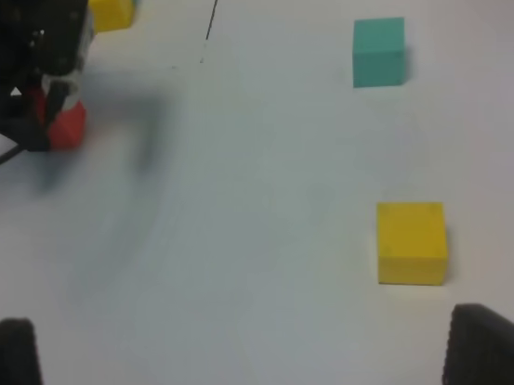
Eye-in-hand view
Measuring how far the template is from the yellow cube at 412,243, with the tape's end hooked on the yellow cube at 412,243, which way does the tape run across the photo: right or left?
left

If the yellow cube at 412,243 and the template were packed in a box in reverse order from how the photo shows them, which side would the template be on, left or right?
right

With equal real widths, which would appear wider in the image: the template or the yellow cube at 412,243?
the yellow cube

In a list sorted by decreasing x-coordinate, would an object exactly at the image centre come after or before the teal cube at 378,53?
after

If the arm on the image's left takes whichever of the two is further left, which does it take, the teal cube at 378,53 or the red cube at 67,123?
the red cube

